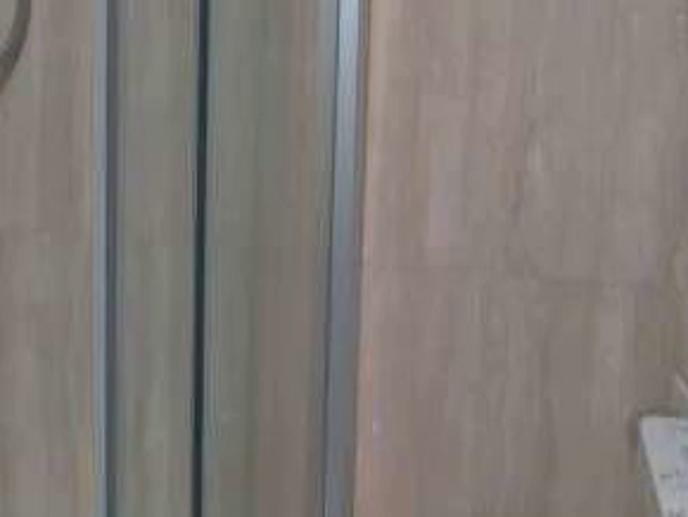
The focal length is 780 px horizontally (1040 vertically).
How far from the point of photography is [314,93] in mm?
880

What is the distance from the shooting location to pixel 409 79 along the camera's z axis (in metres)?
0.91

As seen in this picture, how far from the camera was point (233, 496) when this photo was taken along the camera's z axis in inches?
26.44

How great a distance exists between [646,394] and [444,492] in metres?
0.25

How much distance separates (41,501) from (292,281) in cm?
38.3

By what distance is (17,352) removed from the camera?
957 millimetres

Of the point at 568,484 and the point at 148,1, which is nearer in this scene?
the point at 148,1

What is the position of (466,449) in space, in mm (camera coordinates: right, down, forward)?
(144, 169, 889)

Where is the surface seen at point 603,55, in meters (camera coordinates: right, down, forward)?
(0.287, -0.167, 0.851)

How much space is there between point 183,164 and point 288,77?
0.25m

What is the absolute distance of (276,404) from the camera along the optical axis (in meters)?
0.81

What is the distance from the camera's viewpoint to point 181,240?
22.23 inches

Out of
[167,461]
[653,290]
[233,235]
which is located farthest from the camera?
[653,290]

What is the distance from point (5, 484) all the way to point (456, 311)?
56.5 centimetres

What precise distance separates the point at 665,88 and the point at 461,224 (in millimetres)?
249

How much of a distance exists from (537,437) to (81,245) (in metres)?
0.56

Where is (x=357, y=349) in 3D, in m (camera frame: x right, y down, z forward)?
(0.017, 0.083, 0.916)

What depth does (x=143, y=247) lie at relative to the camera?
56.3cm

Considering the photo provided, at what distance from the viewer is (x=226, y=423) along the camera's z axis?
63.4cm

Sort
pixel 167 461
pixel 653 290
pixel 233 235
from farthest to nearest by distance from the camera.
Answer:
pixel 653 290 → pixel 233 235 → pixel 167 461

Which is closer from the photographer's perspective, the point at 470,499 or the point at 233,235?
the point at 233,235

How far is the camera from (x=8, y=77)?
0.96 meters
